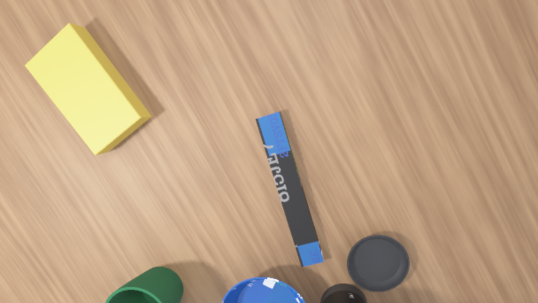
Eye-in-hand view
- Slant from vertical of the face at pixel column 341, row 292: 0 degrees
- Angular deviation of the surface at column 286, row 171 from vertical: 90 degrees
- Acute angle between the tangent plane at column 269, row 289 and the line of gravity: 90 degrees
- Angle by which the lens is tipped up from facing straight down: 11 degrees
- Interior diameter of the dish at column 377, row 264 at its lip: 6cm
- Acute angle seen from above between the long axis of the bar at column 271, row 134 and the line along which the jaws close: 72 degrees
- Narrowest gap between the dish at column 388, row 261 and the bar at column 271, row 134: 2cm
